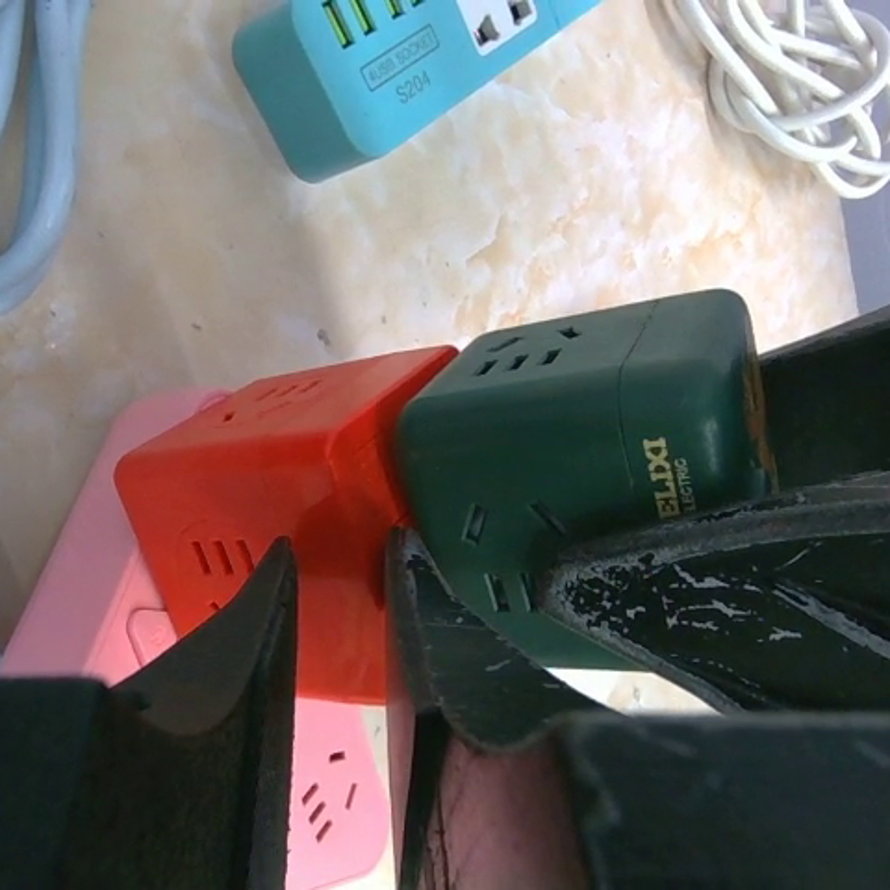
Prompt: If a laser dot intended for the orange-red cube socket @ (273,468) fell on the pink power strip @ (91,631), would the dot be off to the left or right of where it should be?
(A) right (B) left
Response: B

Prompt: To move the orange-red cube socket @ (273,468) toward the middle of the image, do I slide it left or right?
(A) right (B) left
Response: A

